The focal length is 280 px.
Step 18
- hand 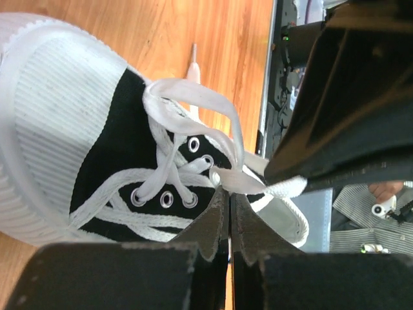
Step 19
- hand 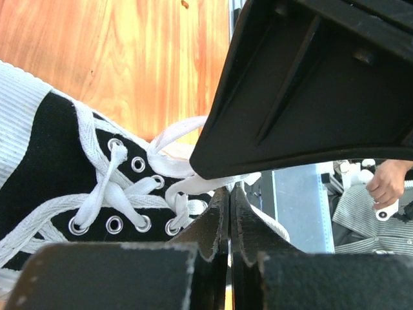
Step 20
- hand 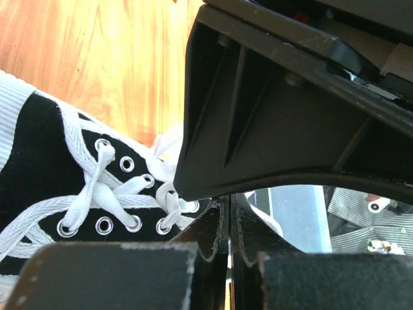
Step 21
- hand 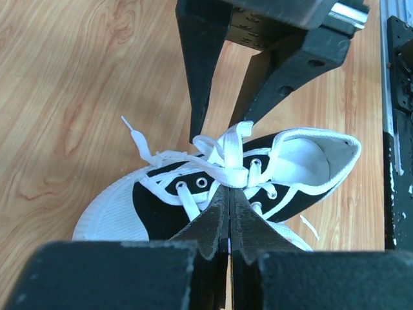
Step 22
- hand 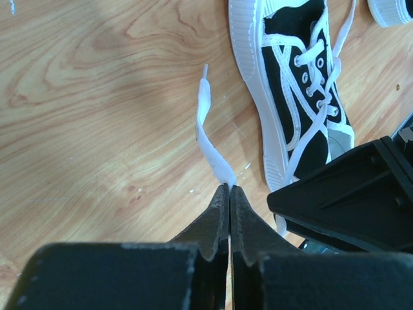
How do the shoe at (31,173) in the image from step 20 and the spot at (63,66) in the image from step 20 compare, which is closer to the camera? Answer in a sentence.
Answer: Looking at the shoe at (31,173) in the image from step 20 and the spot at (63,66) in the image from step 20, the camera sits closer to the shoe at (31,173) in the image from step 20.
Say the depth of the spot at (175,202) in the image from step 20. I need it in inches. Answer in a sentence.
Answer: Relative to the camera, the spot at (175,202) in the image from step 20 sits at a depth of 6.2 inches.
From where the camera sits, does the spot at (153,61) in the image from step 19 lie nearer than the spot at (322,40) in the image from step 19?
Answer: no
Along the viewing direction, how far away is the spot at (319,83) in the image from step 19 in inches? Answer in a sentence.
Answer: Seen from the camera, the spot at (319,83) in the image from step 19 lies at a depth of 3.5 inches.
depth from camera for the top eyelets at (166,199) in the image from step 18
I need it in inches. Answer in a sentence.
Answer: Relative to the camera, the top eyelets at (166,199) in the image from step 18 sits at a depth of 5.9 inches.
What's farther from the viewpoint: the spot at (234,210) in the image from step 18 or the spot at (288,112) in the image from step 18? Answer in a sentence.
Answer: Out of the spot at (234,210) in the image from step 18 and the spot at (288,112) in the image from step 18, the one further from the camera is the spot at (288,112) in the image from step 18.
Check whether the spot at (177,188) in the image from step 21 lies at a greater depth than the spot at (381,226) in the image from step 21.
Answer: no
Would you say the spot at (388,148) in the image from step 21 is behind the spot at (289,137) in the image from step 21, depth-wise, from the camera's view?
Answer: yes
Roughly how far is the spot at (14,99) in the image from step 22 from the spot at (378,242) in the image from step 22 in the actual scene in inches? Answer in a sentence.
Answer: A string stretched from the spot at (14,99) in the image from step 22 to the spot at (378,242) in the image from step 22 would measure 8.2 inches.
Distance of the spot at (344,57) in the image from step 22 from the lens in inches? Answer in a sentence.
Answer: Looking through the camera, the spot at (344,57) in the image from step 22 is about 13.3 inches away.
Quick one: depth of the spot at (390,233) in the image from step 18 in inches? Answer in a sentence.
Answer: The spot at (390,233) in the image from step 18 appears at a camera distance of 32.7 inches.
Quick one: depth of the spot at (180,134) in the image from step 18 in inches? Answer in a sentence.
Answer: The spot at (180,134) in the image from step 18 appears at a camera distance of 5.7 inches.
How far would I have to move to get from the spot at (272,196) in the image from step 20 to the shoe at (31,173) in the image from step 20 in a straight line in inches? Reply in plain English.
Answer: Straight-line distance, the spot at (272,196) in the image from step 20 to the shoe at (31,173) in the image from step 20: 15.1 inches.
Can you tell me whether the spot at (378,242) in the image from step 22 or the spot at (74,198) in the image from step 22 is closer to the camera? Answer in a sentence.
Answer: From the camera's viewpoint, the closer of the spot at (378,242) in the image from step 22 and the spot at (74,198) in the image from step 22 is the spot at (378,242) in the image from step 22.
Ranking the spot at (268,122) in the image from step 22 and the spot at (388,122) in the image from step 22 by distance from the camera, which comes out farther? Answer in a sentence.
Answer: Seen from the camera, of the spot at (268,122) in the image from step 22 and the spot at (388,122) in the image from step 22 the further one is the spot at (388,122) in the image from step 22.
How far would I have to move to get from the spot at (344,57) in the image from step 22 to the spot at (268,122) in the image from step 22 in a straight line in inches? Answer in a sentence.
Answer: Measured point to point, the spot at (344,57) in the image from step 22 and the spot at (268,122) in the image from step 22 are 6.6 inches apart.
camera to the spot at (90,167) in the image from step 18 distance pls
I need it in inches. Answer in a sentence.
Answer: Along the camera's viewing axis, the spot at (90,167) in the image from step 18 is 4.7 inches out.
